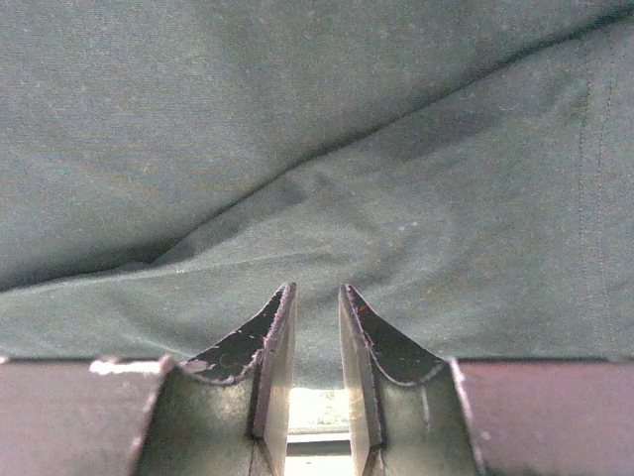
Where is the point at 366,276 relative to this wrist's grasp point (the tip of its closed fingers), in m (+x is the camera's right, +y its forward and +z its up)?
(0.027, 0.066, 0.001)

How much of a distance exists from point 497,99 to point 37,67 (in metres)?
0.206

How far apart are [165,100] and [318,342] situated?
166 mm

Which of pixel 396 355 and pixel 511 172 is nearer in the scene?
pixel 396 355

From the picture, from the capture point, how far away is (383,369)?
0.233 ft

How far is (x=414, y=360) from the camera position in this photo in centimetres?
7.7

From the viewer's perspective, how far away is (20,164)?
0.692 feet

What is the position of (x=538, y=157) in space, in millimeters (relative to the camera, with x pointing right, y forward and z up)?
(92, 164, 36)

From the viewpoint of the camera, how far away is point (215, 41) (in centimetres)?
16.0

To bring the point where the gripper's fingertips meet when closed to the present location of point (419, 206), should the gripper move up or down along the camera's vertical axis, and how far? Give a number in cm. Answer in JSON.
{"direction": "up", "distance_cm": 3.6}

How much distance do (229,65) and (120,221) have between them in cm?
11.5

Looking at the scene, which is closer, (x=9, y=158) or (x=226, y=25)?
(x=226, y=25)

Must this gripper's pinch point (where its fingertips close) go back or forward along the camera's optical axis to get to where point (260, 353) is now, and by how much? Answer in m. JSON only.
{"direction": "back", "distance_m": 0.067}

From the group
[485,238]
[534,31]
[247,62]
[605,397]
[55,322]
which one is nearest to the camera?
[605,397]

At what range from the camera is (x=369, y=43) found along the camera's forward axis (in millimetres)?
151

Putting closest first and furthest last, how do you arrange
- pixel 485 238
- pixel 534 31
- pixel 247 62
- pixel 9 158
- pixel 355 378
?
pixel 355 378, pixel 534 31, pixel 247 62, pixel 485 238, pixel 9 158

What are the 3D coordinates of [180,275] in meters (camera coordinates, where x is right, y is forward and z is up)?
(-0.086, 0.237, -0.020)

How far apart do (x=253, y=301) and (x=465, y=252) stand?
128 mm

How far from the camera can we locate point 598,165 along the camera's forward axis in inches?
6.40

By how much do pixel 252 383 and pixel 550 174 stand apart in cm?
15.9

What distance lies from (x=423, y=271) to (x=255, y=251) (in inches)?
3.60

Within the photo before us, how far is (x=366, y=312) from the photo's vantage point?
0.111 m

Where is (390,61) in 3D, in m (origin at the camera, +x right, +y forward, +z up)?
(0.028, 0.154, 0.072)

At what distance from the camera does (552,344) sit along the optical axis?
0.217 metres

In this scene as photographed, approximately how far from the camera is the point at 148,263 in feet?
0.763

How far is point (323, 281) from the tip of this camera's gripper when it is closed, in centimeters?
7.3
